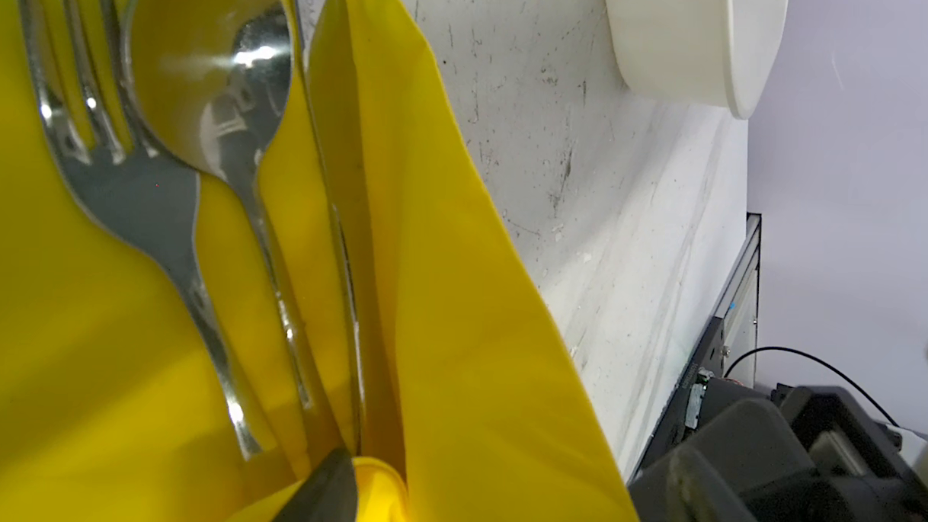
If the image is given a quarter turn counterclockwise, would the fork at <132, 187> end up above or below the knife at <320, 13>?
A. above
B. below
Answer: B
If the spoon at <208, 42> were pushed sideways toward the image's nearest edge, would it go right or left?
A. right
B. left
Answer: B
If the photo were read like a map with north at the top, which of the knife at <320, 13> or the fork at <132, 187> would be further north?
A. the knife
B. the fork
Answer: A
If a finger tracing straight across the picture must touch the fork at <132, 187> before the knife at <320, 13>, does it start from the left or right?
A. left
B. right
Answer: A
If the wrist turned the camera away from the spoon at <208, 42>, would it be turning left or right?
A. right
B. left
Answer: A
